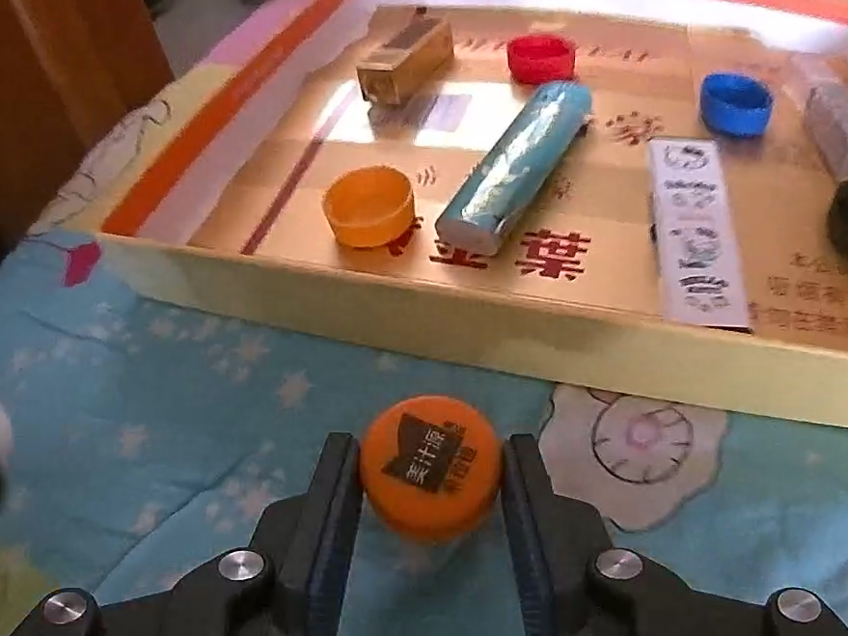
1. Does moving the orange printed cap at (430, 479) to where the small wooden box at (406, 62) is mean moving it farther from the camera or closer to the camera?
farther
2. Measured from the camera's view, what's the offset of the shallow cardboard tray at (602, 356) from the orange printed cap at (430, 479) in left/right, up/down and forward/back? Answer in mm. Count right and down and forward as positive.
41, -22, 25
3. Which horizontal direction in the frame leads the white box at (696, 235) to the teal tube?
left
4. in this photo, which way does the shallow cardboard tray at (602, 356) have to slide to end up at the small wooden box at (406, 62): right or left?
left
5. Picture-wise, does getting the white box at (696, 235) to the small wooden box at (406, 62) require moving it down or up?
up
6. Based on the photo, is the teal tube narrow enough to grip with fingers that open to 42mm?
Yes.
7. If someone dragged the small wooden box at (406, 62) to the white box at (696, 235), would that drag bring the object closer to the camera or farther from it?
closer
